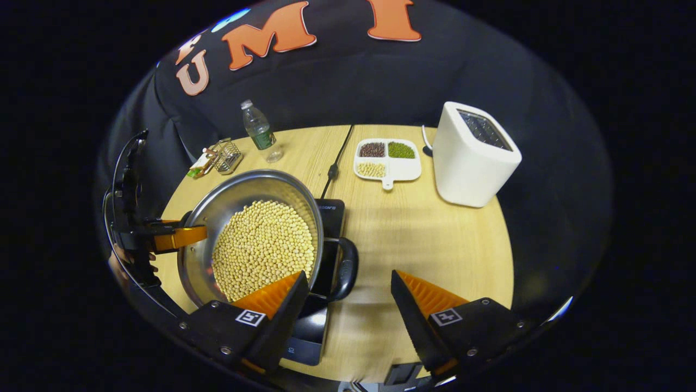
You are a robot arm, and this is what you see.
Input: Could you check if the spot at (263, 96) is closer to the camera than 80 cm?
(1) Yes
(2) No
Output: 1
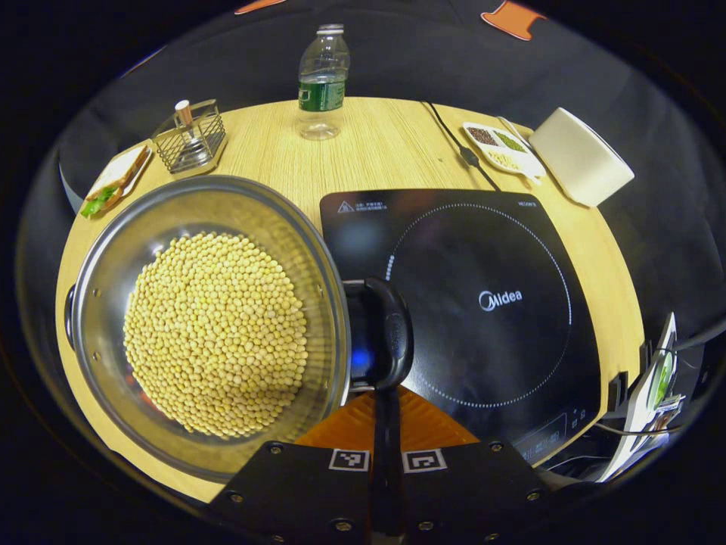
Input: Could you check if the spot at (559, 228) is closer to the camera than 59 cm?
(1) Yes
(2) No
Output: 1
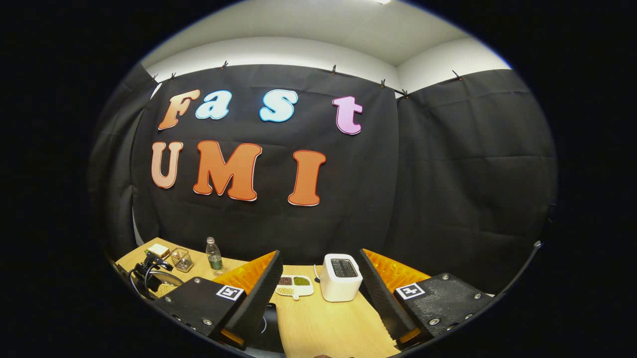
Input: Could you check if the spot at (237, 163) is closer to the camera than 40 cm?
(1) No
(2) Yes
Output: 1
